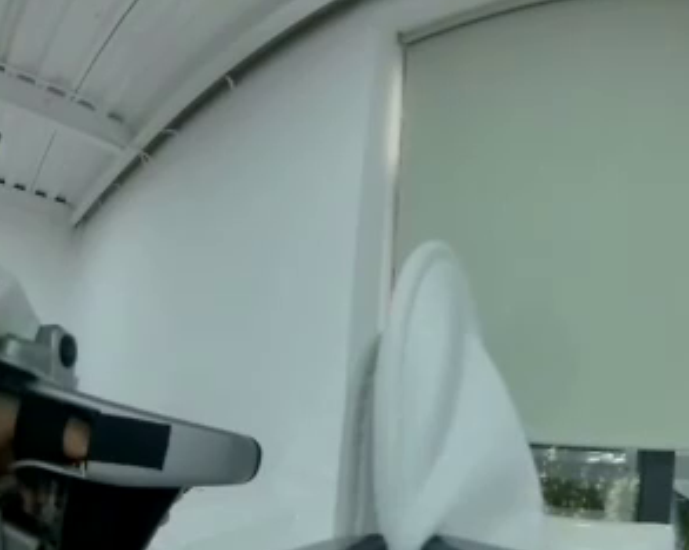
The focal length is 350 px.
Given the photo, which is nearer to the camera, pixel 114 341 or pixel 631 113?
pixel 631 113

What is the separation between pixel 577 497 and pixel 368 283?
2.875 feet

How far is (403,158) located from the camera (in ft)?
4.06

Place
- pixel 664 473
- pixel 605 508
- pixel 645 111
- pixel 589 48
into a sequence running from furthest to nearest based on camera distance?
pixel 589 48 → pixel 645 111 → pixel 605 508 → pixel 664 473

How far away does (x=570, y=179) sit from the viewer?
0.86 meters

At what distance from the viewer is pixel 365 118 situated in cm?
116.3

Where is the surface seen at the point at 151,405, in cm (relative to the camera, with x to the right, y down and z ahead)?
(-92.5, 56.7, 152.6)

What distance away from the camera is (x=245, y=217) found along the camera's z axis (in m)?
1.40

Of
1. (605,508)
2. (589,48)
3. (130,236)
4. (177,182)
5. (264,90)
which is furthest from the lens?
(130,236)

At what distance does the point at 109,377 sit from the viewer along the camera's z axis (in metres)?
1.97

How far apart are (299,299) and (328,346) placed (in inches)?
7.58

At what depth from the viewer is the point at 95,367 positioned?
2192 millimetres

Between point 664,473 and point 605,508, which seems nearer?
point 664,473

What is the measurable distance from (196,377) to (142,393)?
21.24 inches

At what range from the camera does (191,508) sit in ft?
2.11

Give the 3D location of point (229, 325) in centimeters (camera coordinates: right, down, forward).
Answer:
(-42.0, 17.2, 127.5)

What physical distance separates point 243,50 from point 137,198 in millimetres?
1241

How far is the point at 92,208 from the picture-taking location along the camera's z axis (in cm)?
322.6

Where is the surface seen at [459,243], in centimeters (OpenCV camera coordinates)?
(33.0, -10.0, 100.6)

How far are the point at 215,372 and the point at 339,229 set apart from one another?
694 millimetres

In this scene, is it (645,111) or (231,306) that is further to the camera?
(231,306)

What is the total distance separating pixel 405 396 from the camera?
106 millimetres

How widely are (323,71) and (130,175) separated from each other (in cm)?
202.0
